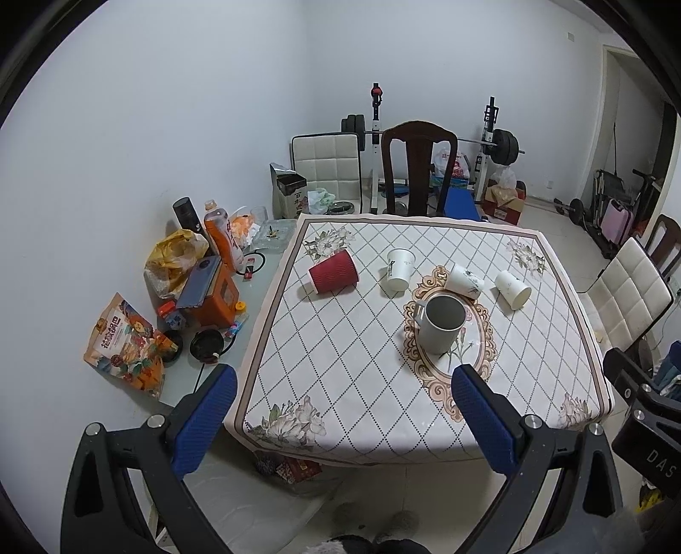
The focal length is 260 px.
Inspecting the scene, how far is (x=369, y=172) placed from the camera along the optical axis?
2.275 metres

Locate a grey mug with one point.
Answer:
(441,323)

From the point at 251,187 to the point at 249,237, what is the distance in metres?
0.366

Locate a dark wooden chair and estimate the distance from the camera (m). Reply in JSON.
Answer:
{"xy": [417, 166], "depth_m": 1.250}

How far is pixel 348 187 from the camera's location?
148.2 centimetres

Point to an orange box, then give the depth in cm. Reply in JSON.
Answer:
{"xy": [213, 294], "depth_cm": 51.1}

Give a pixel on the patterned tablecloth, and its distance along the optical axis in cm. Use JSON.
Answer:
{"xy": [341, 375], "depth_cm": 49.3}

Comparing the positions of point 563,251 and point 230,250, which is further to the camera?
point 563,251

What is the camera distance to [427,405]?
1.429ft

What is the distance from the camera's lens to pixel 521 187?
1963mm

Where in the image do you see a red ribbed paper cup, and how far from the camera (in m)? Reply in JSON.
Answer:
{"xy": [333, 272], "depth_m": 0.597}

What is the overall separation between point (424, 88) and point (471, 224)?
1755 millimetres

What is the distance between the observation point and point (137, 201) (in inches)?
17.56

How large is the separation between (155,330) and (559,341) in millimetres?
976

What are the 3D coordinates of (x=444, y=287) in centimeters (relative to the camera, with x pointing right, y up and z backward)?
(25.1, 0.5, -61.3)

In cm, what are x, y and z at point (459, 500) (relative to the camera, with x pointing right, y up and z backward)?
(49.6, -89.5, -75.3)

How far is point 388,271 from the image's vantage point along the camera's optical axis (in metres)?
0.621

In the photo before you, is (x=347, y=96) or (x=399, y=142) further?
(x=399, y=142)

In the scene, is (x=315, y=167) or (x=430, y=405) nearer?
(x=430, y=405)

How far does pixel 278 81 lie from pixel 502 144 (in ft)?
5.660

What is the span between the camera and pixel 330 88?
5.799ft

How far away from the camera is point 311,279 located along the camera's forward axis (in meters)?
0.598
